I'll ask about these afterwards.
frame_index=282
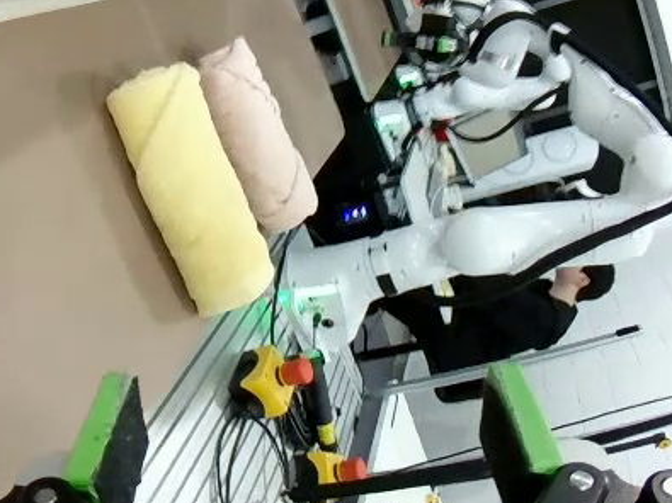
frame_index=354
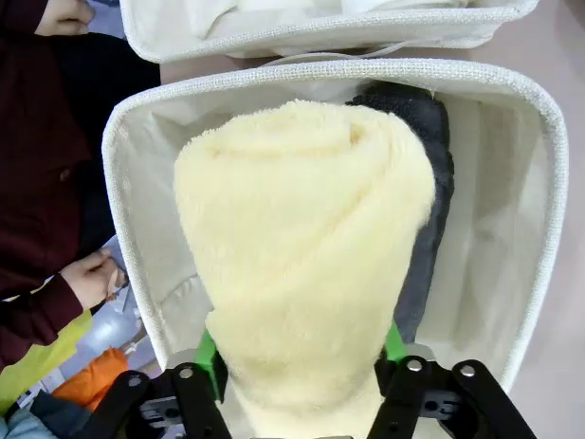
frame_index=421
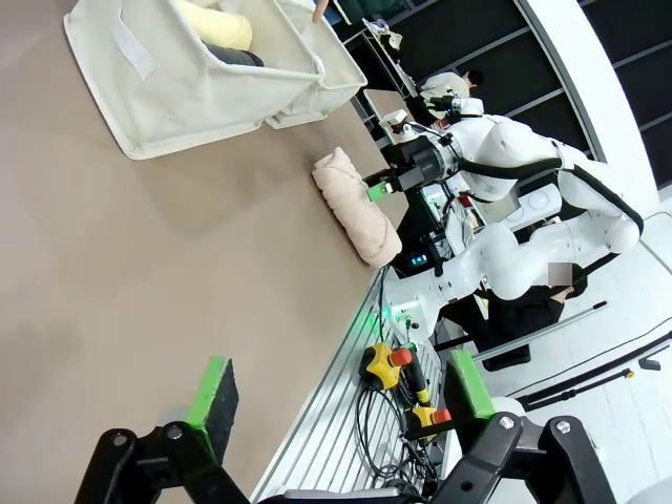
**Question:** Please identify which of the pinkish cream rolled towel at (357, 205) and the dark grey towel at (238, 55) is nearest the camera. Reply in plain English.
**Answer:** Closer: the dark grey towel

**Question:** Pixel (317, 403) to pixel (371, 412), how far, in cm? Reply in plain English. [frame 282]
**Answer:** About 32.1cm, straight-line.

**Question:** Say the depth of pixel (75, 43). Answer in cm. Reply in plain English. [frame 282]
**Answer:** It's about 46.1cm away.

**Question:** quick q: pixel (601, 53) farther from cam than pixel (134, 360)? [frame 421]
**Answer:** yes

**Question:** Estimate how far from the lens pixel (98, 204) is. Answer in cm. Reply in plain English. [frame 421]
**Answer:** Maybe 28.1cm.

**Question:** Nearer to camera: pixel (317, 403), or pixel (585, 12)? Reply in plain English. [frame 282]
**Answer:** Pixel (317, 403), I think.

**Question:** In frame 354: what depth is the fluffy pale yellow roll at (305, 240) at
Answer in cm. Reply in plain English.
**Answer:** Somewhere near 8.6cm.

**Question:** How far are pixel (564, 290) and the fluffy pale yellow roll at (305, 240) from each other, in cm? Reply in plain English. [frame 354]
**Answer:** About 29.5cm.

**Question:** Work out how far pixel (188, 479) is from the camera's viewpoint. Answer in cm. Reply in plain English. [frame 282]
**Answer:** That's 68.6cm.

